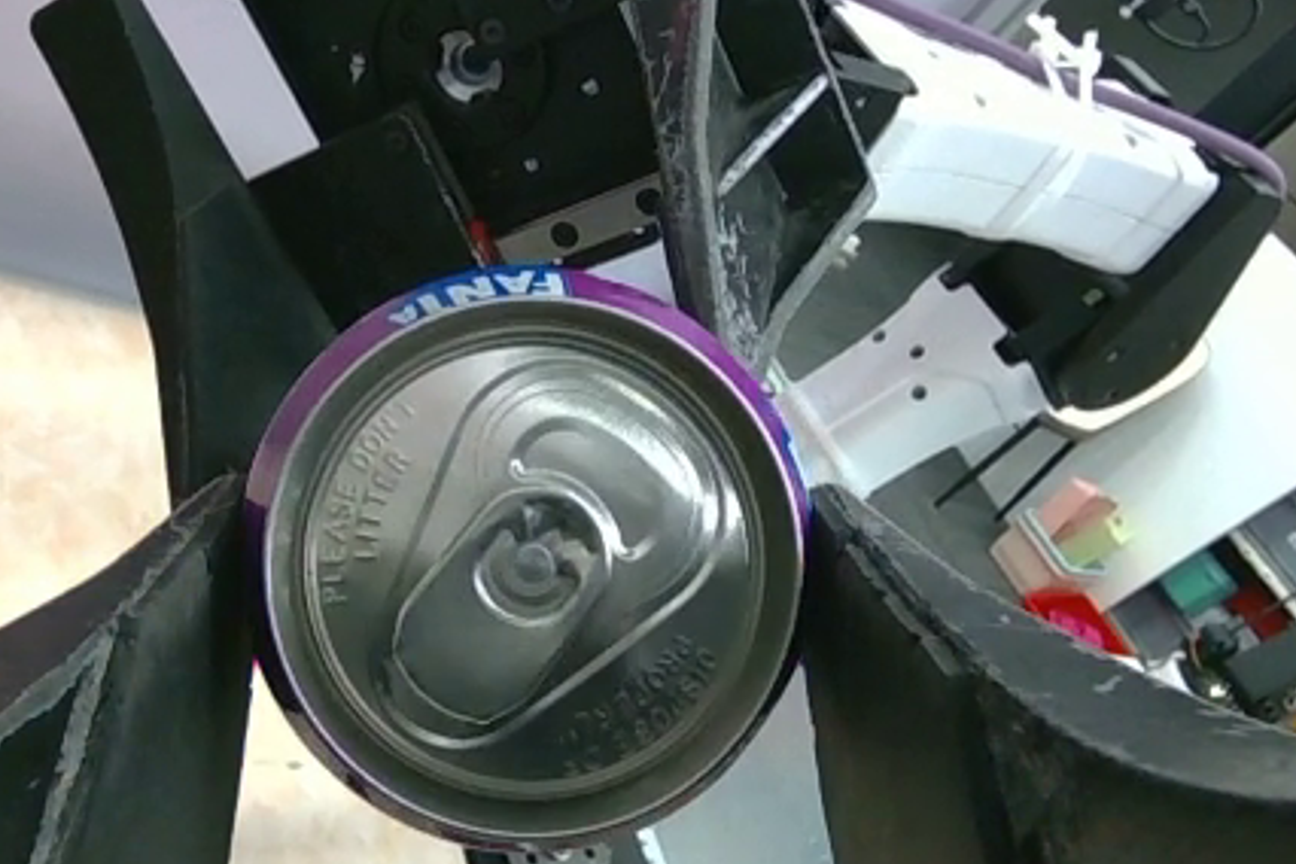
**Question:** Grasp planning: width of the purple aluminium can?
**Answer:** about 0.056 m

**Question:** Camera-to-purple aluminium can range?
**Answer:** about 0.120 m

